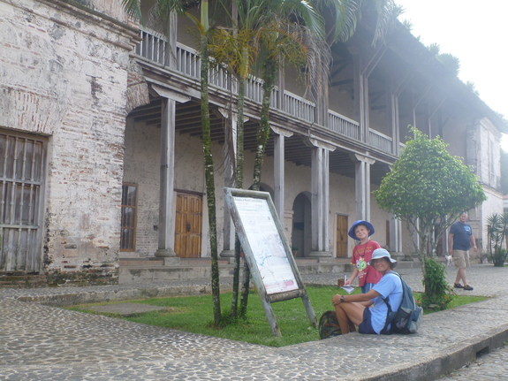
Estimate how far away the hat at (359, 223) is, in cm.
600.0
